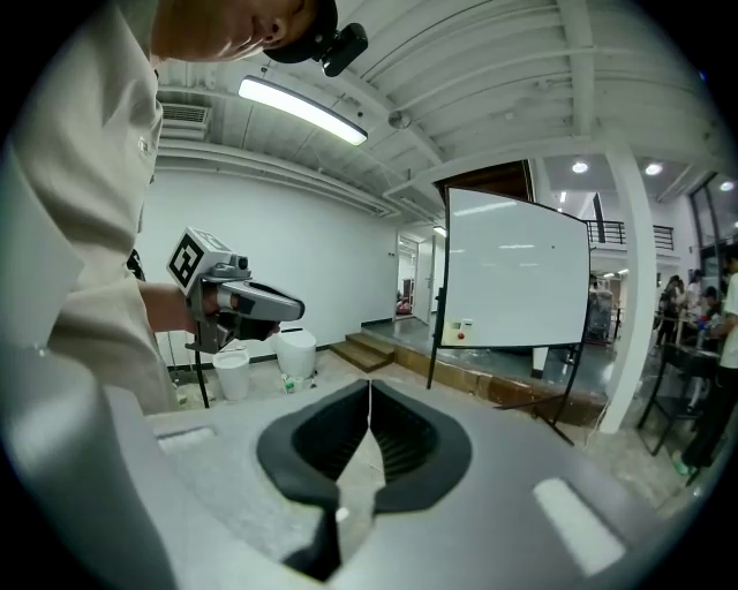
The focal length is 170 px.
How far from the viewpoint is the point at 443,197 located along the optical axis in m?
2.429

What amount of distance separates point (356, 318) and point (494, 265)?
266.6 centimetres

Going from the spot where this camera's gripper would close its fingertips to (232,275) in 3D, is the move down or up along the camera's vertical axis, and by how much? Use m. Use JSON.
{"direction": "up", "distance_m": 0.078}

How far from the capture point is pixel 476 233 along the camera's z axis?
832 millimetres

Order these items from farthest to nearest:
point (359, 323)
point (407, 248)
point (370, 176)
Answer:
point (407, 248) → point (359, 323) → point (370, 176)

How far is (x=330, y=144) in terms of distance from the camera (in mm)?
1772

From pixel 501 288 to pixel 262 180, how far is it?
2942 mm

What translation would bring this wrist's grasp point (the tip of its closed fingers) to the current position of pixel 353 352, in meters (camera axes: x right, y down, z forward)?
(-0.279, 0.847, 2.502)

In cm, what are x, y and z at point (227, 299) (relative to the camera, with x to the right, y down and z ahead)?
(-17.3, 0.6, 17.4)

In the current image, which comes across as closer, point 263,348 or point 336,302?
point 263,348

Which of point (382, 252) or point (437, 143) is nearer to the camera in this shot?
point (437, 143)

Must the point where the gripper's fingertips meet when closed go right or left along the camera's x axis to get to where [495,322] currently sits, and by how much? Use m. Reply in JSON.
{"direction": "right", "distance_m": 0.696}

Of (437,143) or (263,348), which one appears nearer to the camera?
(437,143)

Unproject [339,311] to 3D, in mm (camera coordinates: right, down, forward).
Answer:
(-559, 307, 2967)

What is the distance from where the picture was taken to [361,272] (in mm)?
3217

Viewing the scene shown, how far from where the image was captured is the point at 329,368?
7.331 feet

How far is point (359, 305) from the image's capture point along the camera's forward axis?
3252mm

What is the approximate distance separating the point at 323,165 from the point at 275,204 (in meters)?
0.926

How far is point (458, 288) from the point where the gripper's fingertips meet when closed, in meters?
0.888

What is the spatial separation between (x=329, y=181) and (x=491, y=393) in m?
3.284

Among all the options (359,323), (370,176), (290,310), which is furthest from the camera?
(359,323)

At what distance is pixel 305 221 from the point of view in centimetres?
242.7

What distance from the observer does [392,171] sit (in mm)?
2044

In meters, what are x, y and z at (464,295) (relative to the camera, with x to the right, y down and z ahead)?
(0.489, 0.008, 0.860)

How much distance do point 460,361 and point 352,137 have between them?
268.7 cm

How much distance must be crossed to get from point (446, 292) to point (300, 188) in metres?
2.613

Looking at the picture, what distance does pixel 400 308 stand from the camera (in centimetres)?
474.4
